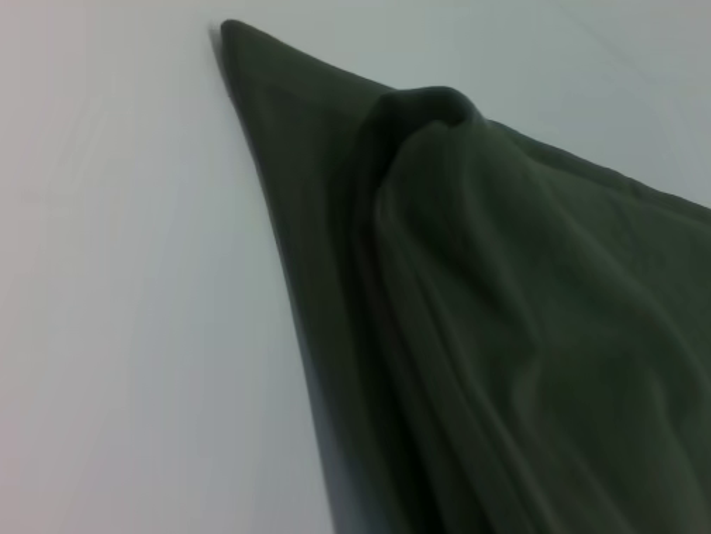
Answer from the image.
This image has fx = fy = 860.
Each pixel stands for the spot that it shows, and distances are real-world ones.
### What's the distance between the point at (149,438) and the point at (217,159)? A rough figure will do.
85 millimetres

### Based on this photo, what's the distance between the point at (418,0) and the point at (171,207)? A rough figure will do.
196 millimetres

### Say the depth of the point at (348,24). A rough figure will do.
320 millimetres

